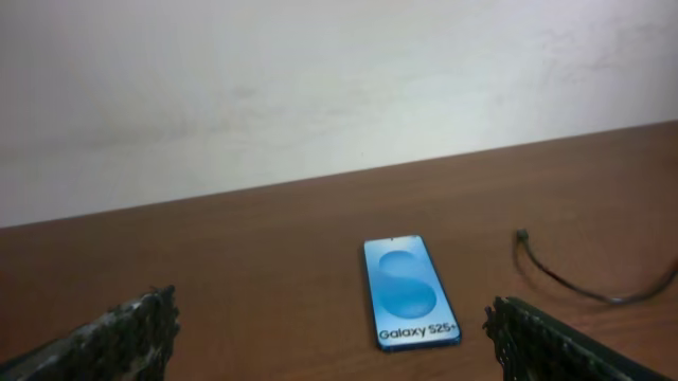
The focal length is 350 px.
(1) is the gripper right of the close phone at (415,321)
(yes/no)
Solution: No
(2) Is the close phone at (415,321) higher or lower than the gripper's aim point in the wrist camera, and by what distance?
Solution: Down: 17.8cm
(3) Forward gap along the tool axis between gripper tips and the close phone at (415,321)?
Solution: 16.4cm
